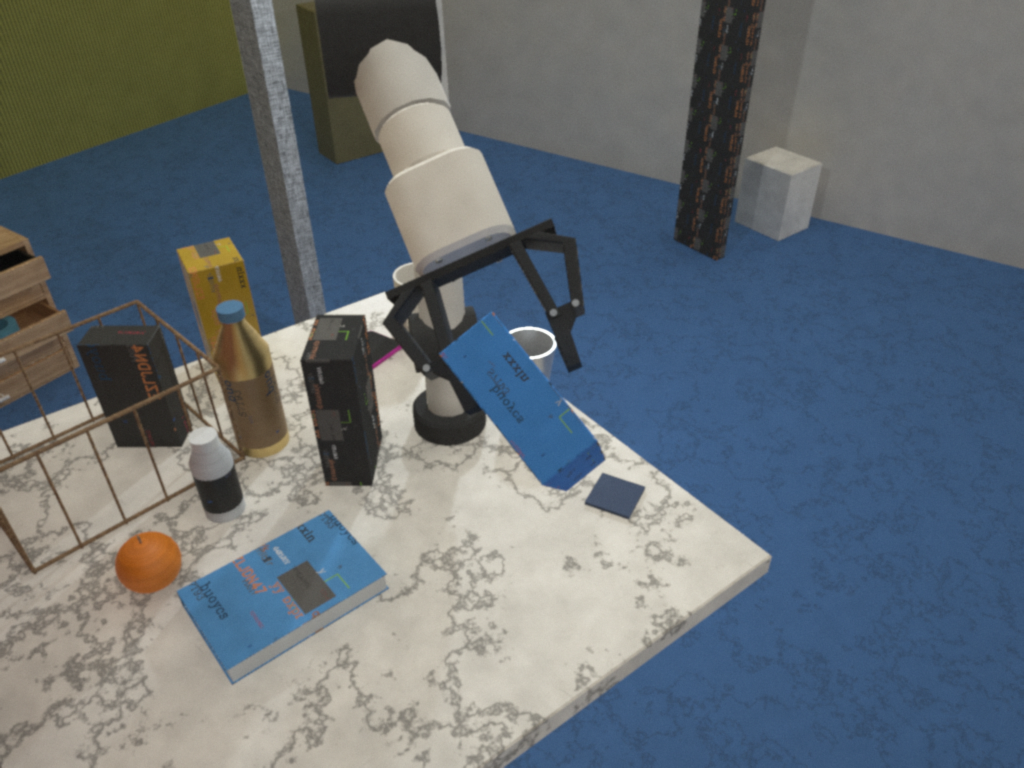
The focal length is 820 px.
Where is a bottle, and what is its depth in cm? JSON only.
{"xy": [249, 383], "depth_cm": 96.0}
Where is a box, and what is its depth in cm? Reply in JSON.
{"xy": [523, 404], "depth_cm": 42.7}
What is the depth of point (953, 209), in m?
2.975
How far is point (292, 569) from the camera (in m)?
0.855
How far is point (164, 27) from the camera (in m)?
4.084
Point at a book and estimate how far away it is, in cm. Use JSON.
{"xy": [281, 594], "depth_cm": 82.9}
